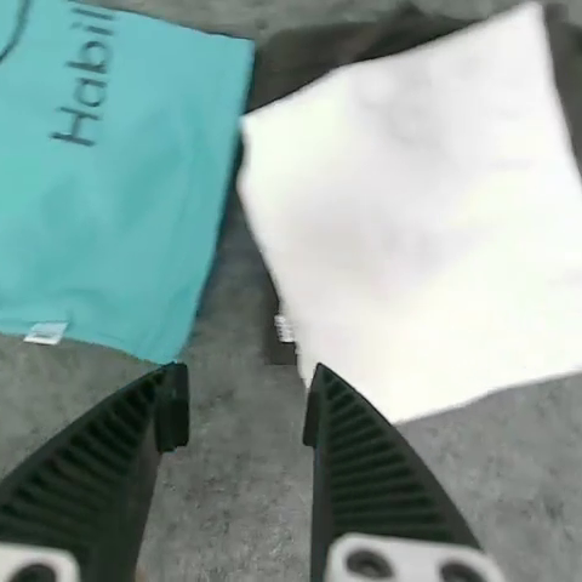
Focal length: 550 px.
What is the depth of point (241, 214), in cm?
27.2
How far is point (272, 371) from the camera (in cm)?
28.0
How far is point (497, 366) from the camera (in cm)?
25.9
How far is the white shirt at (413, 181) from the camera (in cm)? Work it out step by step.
True span ≈ 16.0 cm
Endpoints: (379, 59), (474, 399)
Span in the image = √((474 − 379)² + (399 − 59)²) = 353 px
Distance from the camera = focal length × true span / span in the image = 550 × 16.0 / 353 = 24.9 cm
